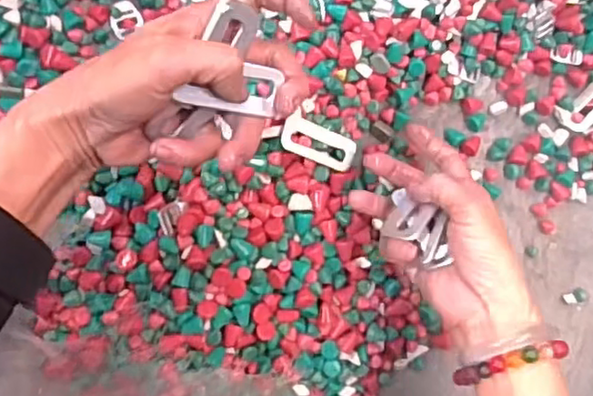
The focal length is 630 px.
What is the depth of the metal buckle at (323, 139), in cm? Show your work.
Endpoints: (283, 126), (353, 161)
Actual size ~ 5.9 cm
Apparent size = sqrt((353 - 283)**2 + (161 - 126)**2) = 78 px
Depth = focal length * actual size / apparent size = 630 * 5.9 / 78 = 47.7 cm
